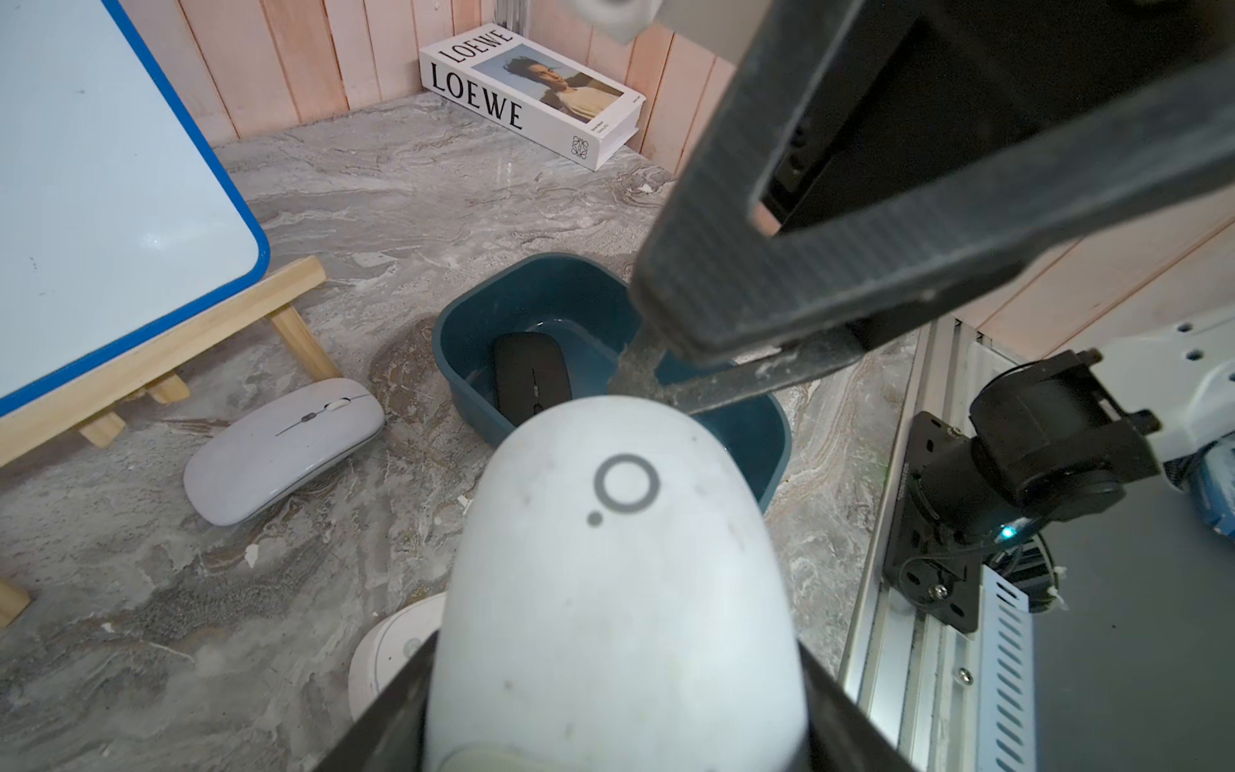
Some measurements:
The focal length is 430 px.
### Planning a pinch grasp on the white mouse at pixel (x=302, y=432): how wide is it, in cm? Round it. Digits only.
6

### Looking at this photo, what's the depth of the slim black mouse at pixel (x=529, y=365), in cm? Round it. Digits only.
34

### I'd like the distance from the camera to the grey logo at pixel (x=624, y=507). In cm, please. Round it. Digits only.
7

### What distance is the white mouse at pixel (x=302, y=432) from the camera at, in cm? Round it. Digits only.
27

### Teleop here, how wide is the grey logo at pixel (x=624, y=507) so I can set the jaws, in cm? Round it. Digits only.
1

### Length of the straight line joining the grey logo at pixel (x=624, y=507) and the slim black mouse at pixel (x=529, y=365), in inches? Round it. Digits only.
11

